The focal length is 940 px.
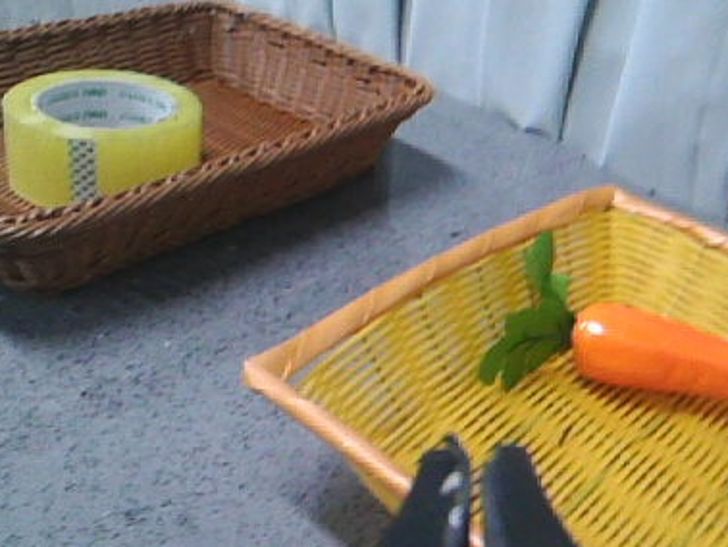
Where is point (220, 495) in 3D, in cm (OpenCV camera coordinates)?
(-5.9, 9.3, 40.7)

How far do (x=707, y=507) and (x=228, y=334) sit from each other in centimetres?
25.3

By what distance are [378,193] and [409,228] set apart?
0.158ft

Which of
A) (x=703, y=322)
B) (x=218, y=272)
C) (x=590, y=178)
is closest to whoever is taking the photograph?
(x=703, y=322)

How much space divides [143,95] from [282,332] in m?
0.202

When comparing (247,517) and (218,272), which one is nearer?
(247,517)

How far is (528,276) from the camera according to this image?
1.613ft

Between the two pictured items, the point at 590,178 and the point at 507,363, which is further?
the point at 590,178

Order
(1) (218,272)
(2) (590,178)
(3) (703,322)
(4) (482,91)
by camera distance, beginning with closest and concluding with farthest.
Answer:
(3) (703,322) → (1) (218,272) → (2) (590,178) → (4) (482,91)

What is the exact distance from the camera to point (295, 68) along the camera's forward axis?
725 mm

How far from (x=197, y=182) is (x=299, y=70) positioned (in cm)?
24.5

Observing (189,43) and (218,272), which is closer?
(218,272)

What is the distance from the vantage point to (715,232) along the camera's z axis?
0.512 m

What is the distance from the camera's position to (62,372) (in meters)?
0.467

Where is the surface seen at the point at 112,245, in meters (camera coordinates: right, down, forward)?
(-0.129, -0.015, 0.508)

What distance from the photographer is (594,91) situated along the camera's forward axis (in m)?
0.742

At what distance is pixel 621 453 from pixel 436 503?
0.367 m

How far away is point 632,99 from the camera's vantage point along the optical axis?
68.7cm

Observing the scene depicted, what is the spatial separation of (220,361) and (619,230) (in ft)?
0.781

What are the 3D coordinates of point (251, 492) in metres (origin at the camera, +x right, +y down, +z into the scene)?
(-0.047, 0.092, 0.410)

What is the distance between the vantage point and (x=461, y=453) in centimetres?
10.6

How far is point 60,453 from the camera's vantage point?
421mm

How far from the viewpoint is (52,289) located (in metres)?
0.511
